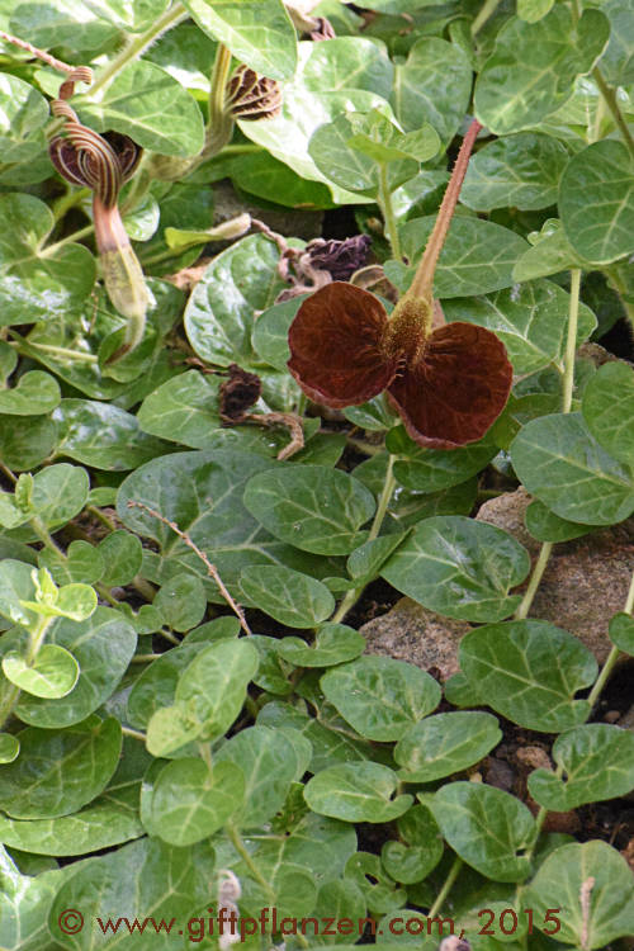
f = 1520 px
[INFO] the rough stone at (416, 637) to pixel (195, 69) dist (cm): 19
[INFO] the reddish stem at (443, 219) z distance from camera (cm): 33
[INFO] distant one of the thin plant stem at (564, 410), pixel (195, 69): pixel (195, 69)
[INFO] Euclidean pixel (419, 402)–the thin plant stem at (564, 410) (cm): 3
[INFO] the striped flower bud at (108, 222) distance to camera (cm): 38
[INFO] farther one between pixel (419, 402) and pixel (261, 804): pixel (419, 402)
